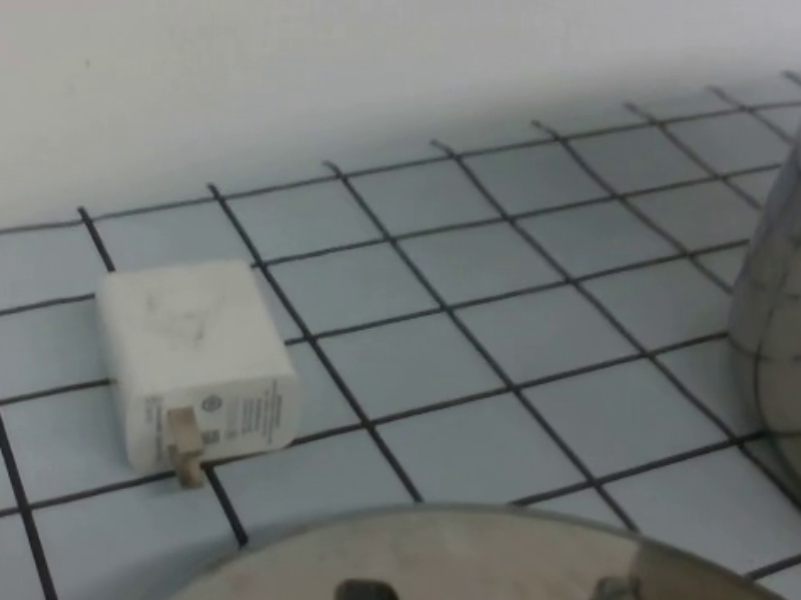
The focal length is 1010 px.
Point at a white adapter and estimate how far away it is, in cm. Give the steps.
Pixel: (194, 368)
Opposite edges: (116, 388), (287, 351)
Span in pixels = sqrt((287 - 116)^2 + (388 - 351)^2) = 175 px
Physical span ≈ 4.6 cm
Distance from the camera = focal length * physical span / span in pixels = 1010 * 4.6 / 175 = 26.5 cm
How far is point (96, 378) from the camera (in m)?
0.298
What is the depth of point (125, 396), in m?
0.257
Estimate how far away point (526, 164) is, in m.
0.419
